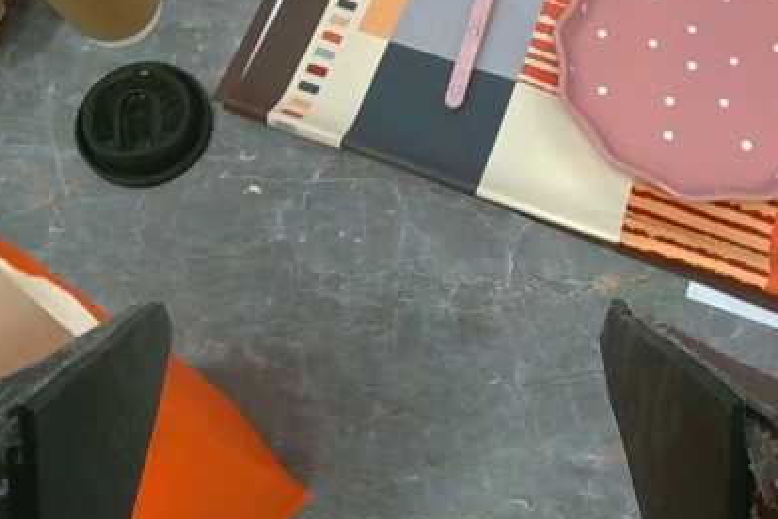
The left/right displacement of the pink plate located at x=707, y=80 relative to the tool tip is 8.4in right.
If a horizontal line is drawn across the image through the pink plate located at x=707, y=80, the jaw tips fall below it.
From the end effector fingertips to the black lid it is 15.5in.
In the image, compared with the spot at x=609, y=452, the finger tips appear higher.
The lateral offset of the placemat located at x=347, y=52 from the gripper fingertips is 1.1in left.
